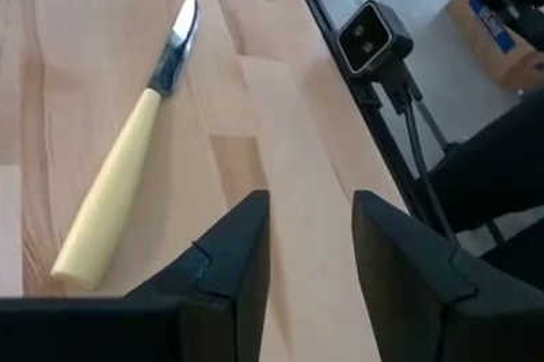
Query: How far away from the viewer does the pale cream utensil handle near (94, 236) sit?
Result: about 0.17 meters
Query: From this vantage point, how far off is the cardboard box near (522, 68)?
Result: about 2.42 meters
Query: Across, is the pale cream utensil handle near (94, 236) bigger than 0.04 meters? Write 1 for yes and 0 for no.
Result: 0
